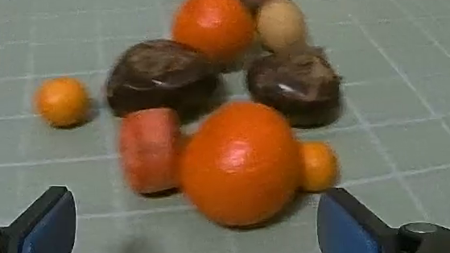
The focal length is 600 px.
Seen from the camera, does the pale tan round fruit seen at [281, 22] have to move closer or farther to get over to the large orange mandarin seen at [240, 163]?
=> Closer
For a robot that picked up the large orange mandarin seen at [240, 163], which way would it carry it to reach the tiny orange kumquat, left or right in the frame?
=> Right
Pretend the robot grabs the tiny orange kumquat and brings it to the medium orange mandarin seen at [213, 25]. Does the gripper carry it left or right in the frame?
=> Left
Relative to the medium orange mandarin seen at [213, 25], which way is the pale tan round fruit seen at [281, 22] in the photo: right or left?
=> Right
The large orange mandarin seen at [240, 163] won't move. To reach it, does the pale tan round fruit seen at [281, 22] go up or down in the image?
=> Down
